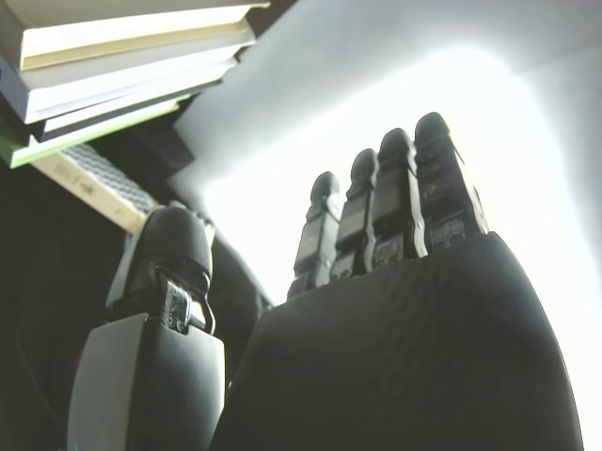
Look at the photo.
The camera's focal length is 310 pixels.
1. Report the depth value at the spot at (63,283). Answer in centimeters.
58.6
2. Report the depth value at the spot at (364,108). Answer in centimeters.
37.3
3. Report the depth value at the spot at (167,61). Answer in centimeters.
20.8
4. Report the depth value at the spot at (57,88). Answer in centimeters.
15.6
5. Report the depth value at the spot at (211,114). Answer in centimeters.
46.6
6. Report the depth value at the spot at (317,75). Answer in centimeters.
37.4
